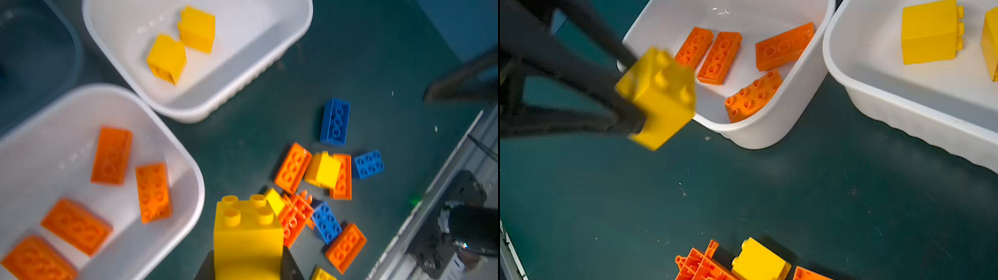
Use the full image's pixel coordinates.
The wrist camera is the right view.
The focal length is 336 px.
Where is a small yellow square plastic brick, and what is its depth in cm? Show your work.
Location: (659, 96)
Endpoints: (628, 70), (683, 126)
Size in the image = √((683 - 628)² + (126 - 70)²) = 78 px
Real size ≈ 3.8 cm
Depth = focal length × real size / size in the image = 336 × 3.8 / 78 = 16.4 cm
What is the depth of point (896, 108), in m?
0.229
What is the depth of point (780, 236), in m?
0.290
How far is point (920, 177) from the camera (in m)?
0.256
